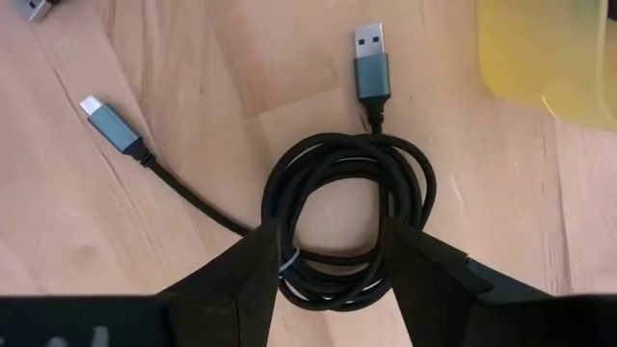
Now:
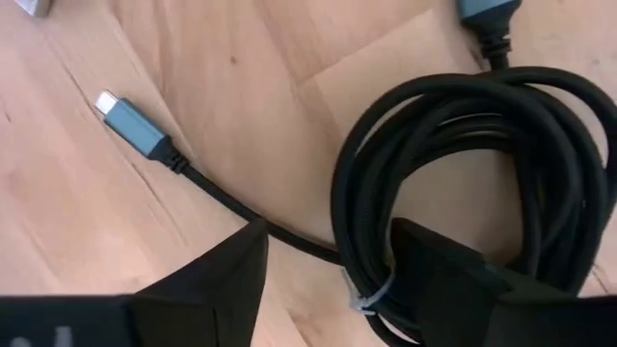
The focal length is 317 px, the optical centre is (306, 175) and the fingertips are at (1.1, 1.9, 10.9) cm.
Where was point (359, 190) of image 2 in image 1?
[281, 197]
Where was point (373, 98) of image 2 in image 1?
[297, 137]
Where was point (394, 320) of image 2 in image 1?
[296, 283]
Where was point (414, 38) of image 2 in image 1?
[327, 103]
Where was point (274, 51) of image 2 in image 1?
[233, 92]
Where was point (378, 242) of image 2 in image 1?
[290, 232]
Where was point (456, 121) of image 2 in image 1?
[347, 159]
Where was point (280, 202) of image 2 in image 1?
[224, 199]
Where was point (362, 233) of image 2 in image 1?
[281, 226]
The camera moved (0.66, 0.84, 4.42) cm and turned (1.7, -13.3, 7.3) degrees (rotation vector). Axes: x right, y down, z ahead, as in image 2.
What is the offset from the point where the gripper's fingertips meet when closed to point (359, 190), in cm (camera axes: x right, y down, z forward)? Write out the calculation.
In image 1: (281, 197)
Lens distortion: small
Without the rotation = (281, 197) rotated by (-1.7, 13.3, -7.3) degrees = (359, 205)
Parallax in y = 205 − 190 = 15 px
Pixels from centre = 205 − 175 = 30 px
Depth = (focal length × move down − pixels from centre × move ahead) / parallax = (317 × 0.84 − 30 × 4.42) / 15 = (266.28 − 132.6) / 15 = 133.68 / 15 = 8.9 cm
Right of the camera = (x − centre x) × depth / focal length = (359 − 306) × 8.9 / 317 = 1.5 cm
Down from the camera = (y − centre y) × depth / focal length = (190 − 175) × 8.9 / 317 = 0.4 cm
Offset = (right, down, depth) − fingertips = (1.5, 0.4, 8.9) − (1.1, 1.9, 10.9) = (0.4, -1.5, -2.0) cm
Between the fingers? no
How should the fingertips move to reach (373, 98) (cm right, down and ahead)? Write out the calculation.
In image 1: (297, 137)
Lens distortion: small
Without the rotation = (297, 137) rotated by (-1.7, 13.3, -7.3) degrees = (367, 143)
Parallax in y = 143 − 98 = 45 px
Pixels from centre = 143 − 175 = -32 px
Depth = (focal length × move down − pixels from centre × move ahead) / parallax = (317 × 0.84 − (-32) × 4.42) / 45 = (266.28 − (-141.44)) / 45 = 407.72 / 45 = 9.1 cm
Right of the camera = (x − centre x) × depth / focal length = (373 − 306) × 9.1 / 317 = 1.9 cm
Down from the camera = (y − centre y) × depth / focal length = (98 − 175) × 9.1 / 317 = -2.2 cm
Offset = (right, down, depth) − fingertips = (1.9, -2.2, 9.1) − (1.1, 1.9, 10.9) = (0.8, -4.1, -1.8) cm
Between the fingers? no
